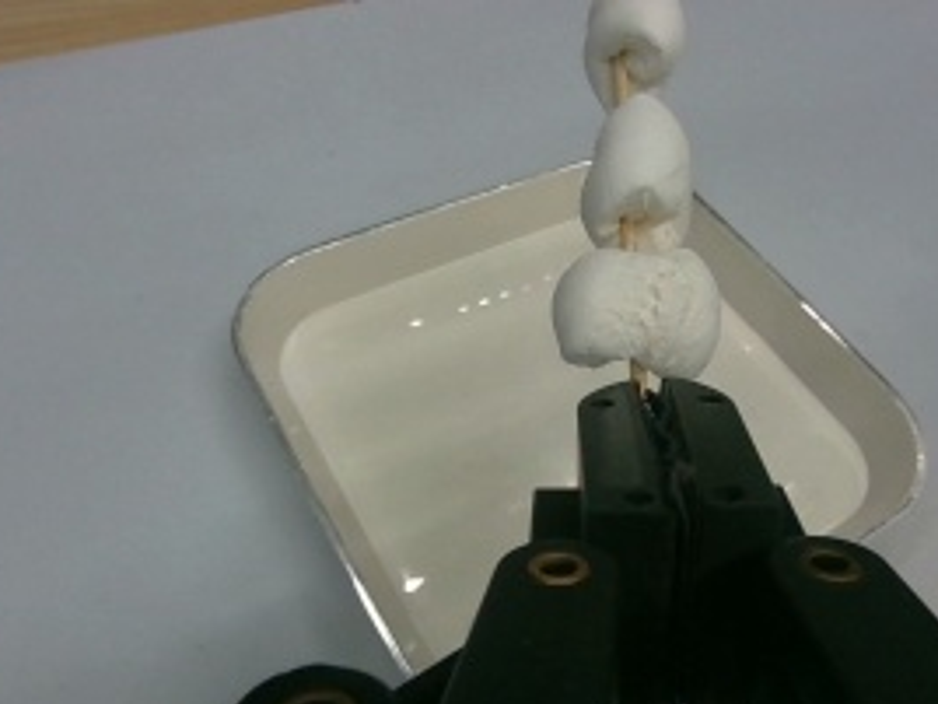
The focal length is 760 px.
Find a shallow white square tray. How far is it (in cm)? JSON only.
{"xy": [421, 387], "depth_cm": 21.8}
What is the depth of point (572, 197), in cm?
25.9
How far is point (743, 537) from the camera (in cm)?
7.8
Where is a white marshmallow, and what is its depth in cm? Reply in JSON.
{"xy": [635, 302], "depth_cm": 9.5}
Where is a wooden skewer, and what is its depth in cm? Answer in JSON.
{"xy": [617, 61], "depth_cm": 13.4}
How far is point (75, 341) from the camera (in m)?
0.22
